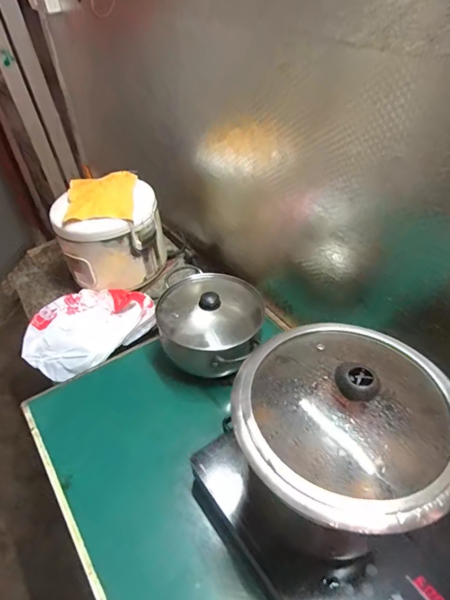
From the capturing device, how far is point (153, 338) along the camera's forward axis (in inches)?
37.23

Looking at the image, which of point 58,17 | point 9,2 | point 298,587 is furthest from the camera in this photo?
point 9,2

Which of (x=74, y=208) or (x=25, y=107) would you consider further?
(x=25, y=107)

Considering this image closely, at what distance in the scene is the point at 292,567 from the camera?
1.786ft

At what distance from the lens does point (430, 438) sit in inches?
16.81

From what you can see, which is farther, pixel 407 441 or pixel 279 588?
pixel 279 588

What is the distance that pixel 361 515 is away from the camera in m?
0.37

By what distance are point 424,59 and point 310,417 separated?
0.86m

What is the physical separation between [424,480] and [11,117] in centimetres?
228.8

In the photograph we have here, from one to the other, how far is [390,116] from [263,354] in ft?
2.65

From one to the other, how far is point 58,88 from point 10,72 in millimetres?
225

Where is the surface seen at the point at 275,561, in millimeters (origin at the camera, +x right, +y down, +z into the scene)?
(74, 379, 556)

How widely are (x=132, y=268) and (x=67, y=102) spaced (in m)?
1.26

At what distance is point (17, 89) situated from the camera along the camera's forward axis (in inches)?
68.44

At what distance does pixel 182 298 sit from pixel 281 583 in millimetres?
543

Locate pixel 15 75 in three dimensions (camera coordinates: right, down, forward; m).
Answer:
(-0.886, -0.946, 1.683)

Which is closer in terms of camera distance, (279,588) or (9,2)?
(279,588)

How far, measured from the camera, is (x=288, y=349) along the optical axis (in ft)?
1.70

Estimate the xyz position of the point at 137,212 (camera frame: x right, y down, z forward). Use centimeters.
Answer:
(-21.2, -20.6, 94.9)

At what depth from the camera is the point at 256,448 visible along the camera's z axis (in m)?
0.41

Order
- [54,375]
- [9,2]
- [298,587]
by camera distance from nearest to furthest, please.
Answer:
1. [298,587]
2. [54,375]
3. [9,2]

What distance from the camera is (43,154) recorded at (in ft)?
6.70

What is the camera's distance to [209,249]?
1211mm
